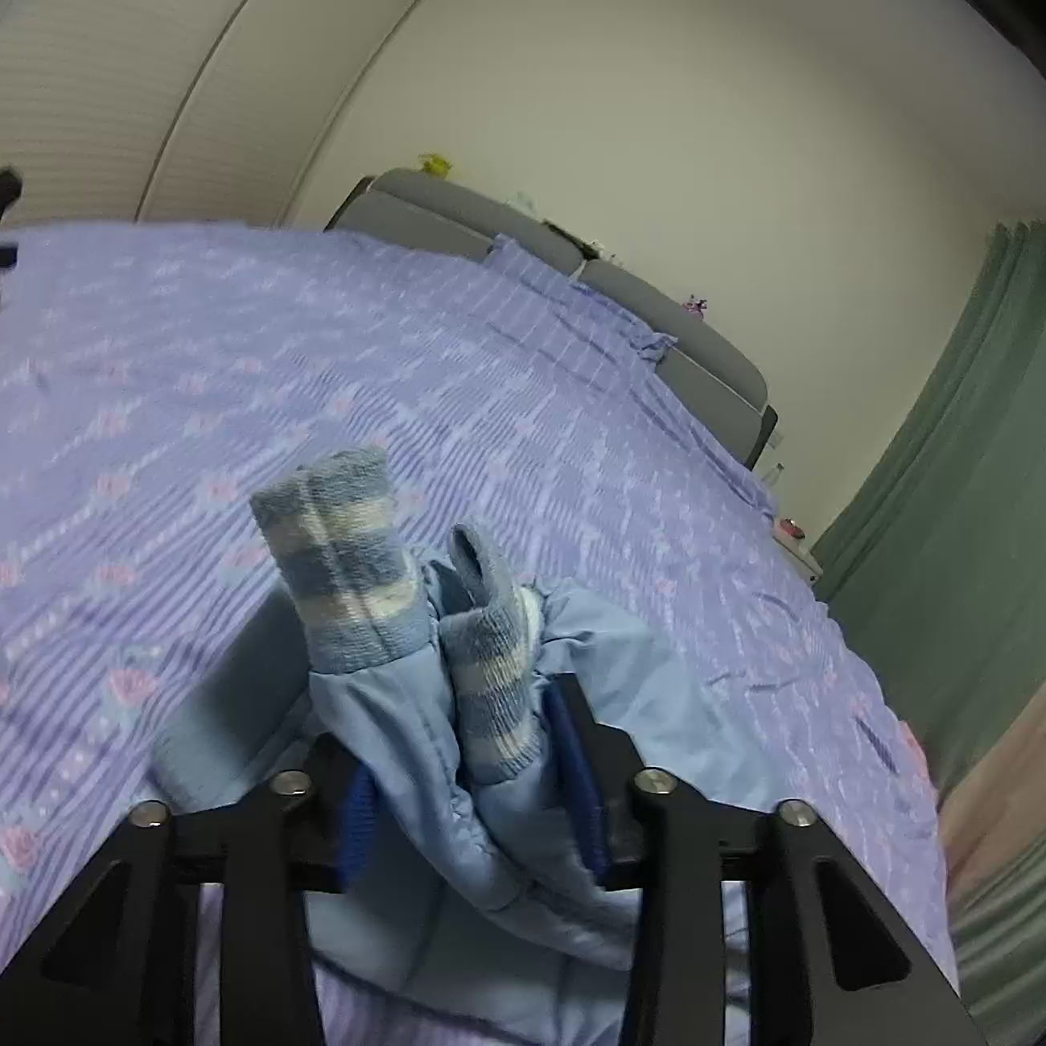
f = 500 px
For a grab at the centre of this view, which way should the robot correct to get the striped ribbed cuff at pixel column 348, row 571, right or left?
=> Left
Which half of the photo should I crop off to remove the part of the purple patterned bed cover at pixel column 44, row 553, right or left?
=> Left
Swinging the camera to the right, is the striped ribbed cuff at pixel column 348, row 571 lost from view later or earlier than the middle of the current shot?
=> Earlier
